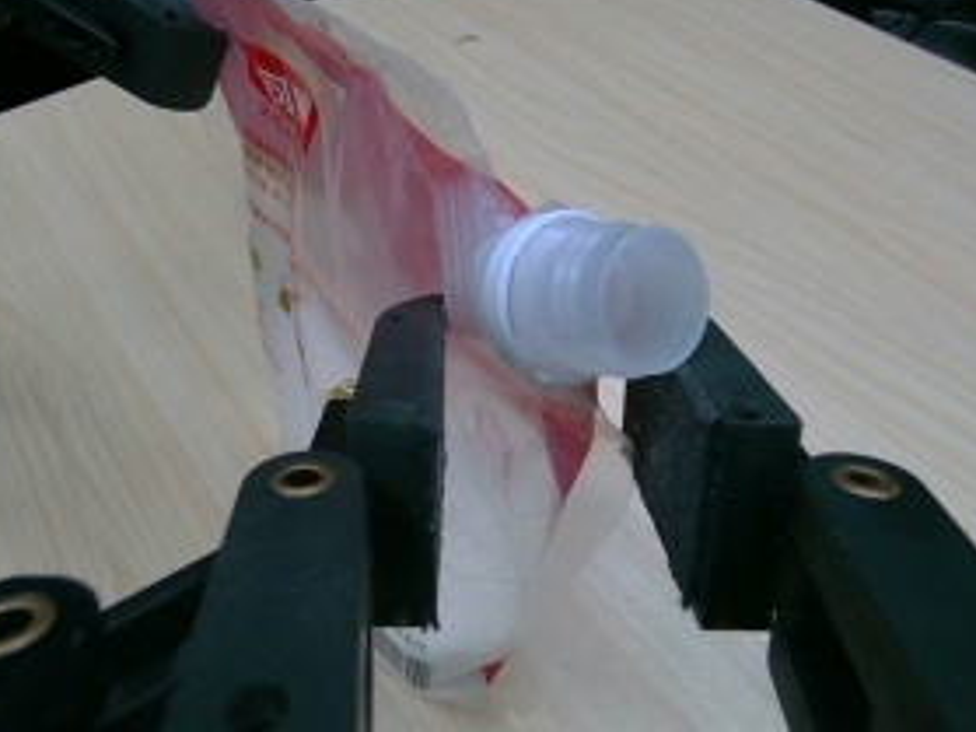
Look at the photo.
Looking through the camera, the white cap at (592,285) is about 8 centimetres away.
